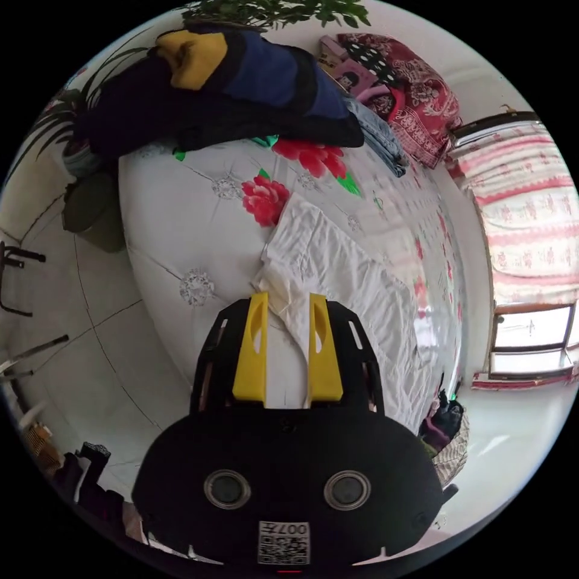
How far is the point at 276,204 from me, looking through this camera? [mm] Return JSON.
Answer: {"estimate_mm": 248}
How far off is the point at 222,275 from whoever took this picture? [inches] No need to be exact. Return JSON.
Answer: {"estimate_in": 8}
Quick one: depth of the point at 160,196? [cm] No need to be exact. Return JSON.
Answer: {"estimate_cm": 16}
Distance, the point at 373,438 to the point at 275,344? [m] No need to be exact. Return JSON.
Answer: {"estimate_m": 0.19}
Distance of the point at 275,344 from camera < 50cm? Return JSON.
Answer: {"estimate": true}
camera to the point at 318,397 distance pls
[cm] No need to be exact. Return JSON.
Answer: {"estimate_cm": 6}
